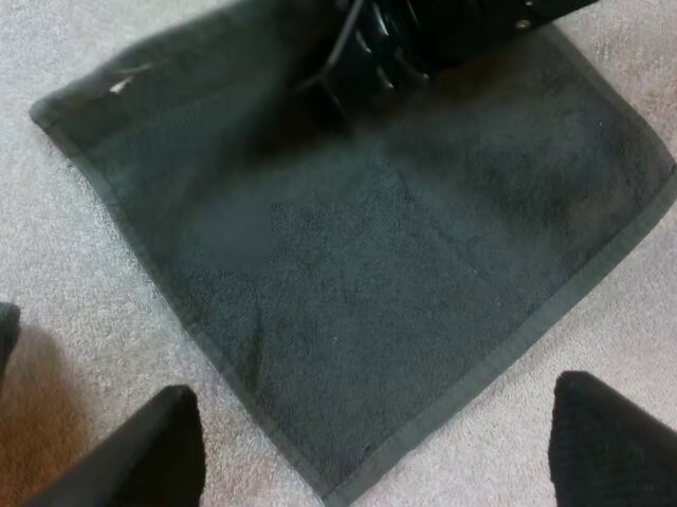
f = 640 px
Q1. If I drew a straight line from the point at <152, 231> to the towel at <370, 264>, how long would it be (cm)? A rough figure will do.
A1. 12 cm

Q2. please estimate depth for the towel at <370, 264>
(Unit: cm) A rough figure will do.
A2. 37 cm

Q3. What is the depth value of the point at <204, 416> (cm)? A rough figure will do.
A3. 35 cm

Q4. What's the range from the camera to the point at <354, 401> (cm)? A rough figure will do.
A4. 36 cm

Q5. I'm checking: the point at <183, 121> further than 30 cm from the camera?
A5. yes

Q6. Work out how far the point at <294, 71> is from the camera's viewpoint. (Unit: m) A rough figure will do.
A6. 0.39 m

